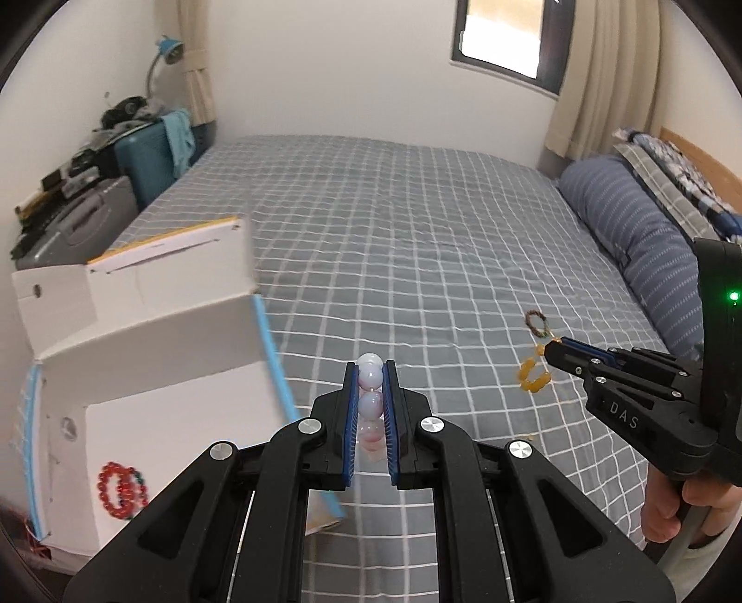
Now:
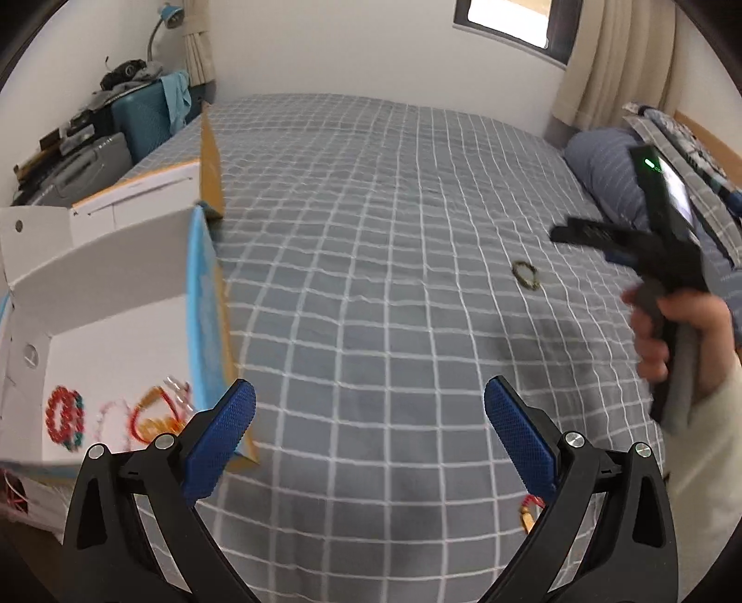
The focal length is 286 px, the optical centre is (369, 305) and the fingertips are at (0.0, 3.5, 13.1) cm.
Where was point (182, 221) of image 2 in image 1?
[243, 309]
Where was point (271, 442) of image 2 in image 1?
[351, 500]
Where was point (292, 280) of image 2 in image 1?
[341, 352]
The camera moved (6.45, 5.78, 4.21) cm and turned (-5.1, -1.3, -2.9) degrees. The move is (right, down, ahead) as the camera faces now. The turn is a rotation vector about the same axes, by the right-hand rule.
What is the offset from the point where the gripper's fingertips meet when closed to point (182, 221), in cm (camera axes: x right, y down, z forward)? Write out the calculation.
Same point in image 1: (243, 309)
Lens distortion: too large to triangulate
Estimated depth ≈ 24.1 cm
Right of the camera ≈ -19.4 cm
Down from the camera ≈ -8.7 cm
Offset = (right, down, depth) − fingertips = (-19.4, -8.7, 24.1) − (0.0, 3.5, 13.1) = (-19.4, -12.2, 11.0) cm
If I closed now, would that point be between the fingertips? no
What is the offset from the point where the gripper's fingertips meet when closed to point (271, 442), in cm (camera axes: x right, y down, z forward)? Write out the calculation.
Same point in image 1: (351, 500)
Lens distortion: too large to triangulate
Estimated depth ≈ 22.2 cm
Right of the camera ≈ -8.6 cm
Down from the camera ≈ 12.1 cm
Offset = (right, down, depth) − fingertips = (-8.6, 12.1, 22.2) − (0.0, 3.5, 13.1) = (-8.6, 8.6, 9.1) cm
If I closed now, would that point be between the fingertips? no
